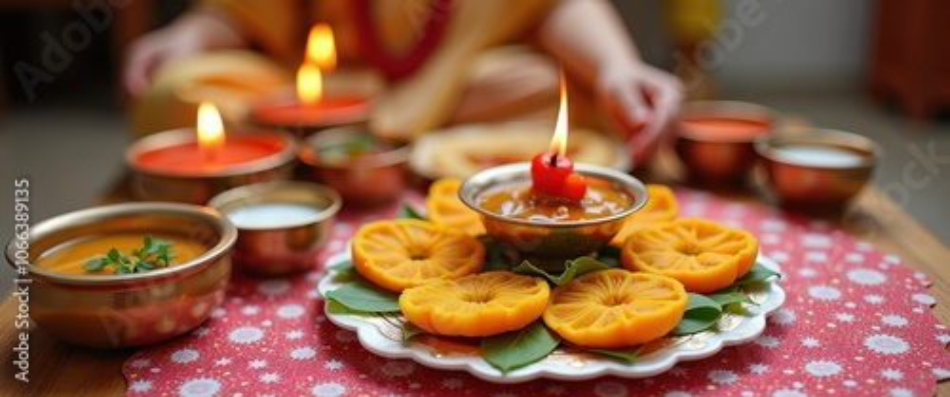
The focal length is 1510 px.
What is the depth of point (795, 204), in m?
1.026
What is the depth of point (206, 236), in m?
0.871
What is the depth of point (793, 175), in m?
1.009
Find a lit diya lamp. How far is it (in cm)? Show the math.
Location: (553, 202)
Opposite edges: (466, 204), (646, 198)
Size in pixels = √((646 − 466)² + (204 − 198)²) = 180 px
True size ≈ 10.0 cm
Depth = focal length × true size ÷ size in pixels = 1510 × 10.0 ÷ 180 = 83.9 cm
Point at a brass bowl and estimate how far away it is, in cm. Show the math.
Location: (548, 232)
Opposite edges: (460, 198), (643, 206)
Size in pixels = √((643 − 460)² + (206 − 198)²) = 183 px
True size ≈ 10.0 cm
Depth = focal length × true size ÷ size in pixels = 1510 × 10.0 ÷ 183 = 82.5 cm
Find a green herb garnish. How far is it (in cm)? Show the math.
Location: (135, 257)
Opposite edges: (82, 266), (177, 255)
Size in pixels = √((177 − 82)² + (266 − 255)²) = 96 px
True size ≈ 5.2 cm
Depth = focal length × true size ÷ size in pixels = 1510 × 5.2 ÷ 96 = 81.8 cm
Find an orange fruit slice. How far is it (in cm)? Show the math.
Location: (475, 304)
Opposite edges: (401, 308), (550, 295)
Size in pixels = √((550 − 401)² + (308 − 295)²) = 150 px
True size ≈ 7.7 cm
Depth = focal length × true size ÷ size in pixels = 1510 × 7.7 ÷ 150 = 77.5 cm
